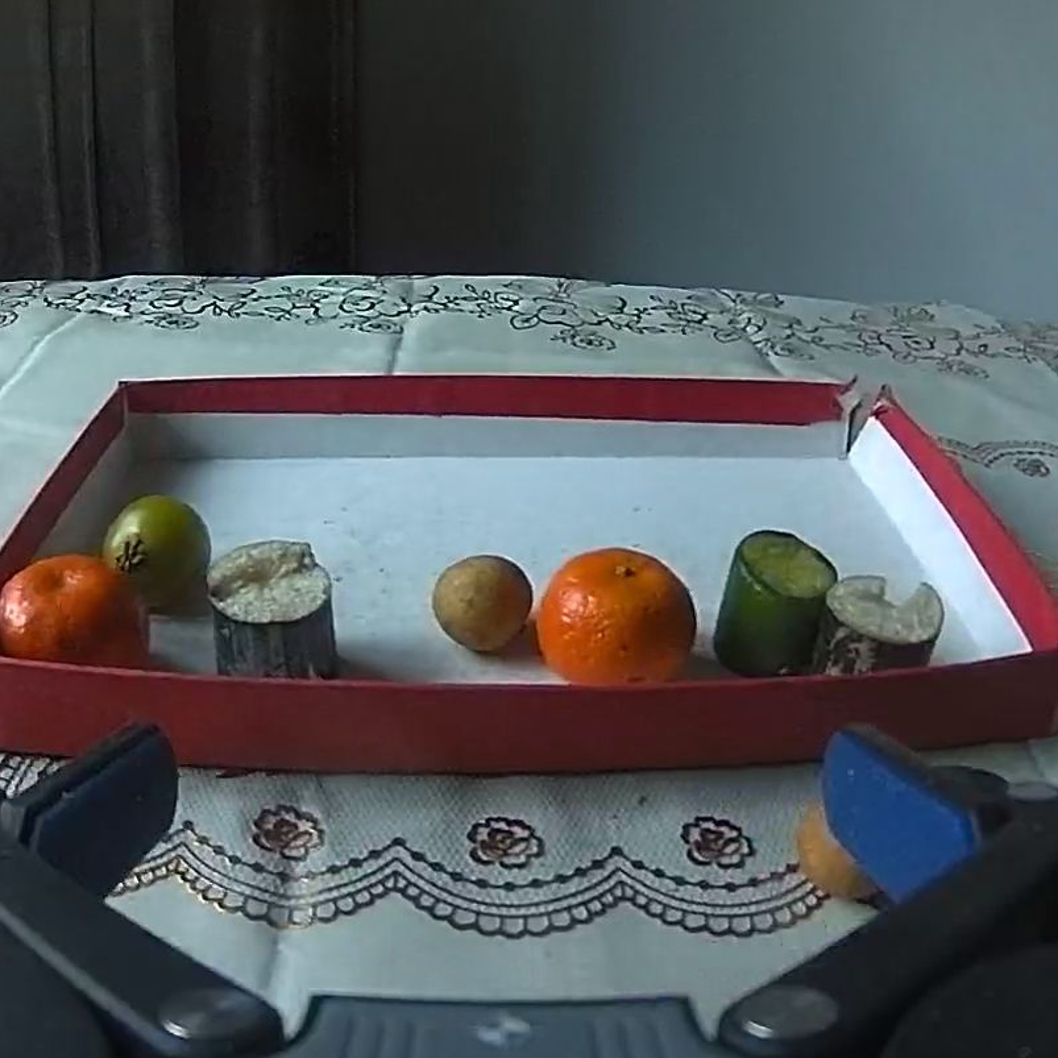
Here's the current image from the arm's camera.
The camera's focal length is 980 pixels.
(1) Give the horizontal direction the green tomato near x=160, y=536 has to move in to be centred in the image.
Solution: right
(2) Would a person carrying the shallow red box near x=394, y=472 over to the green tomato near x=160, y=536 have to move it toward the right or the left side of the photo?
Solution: left
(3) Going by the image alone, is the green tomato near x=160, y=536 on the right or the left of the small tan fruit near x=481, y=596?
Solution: left
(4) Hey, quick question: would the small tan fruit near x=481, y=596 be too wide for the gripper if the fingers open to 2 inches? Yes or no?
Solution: no
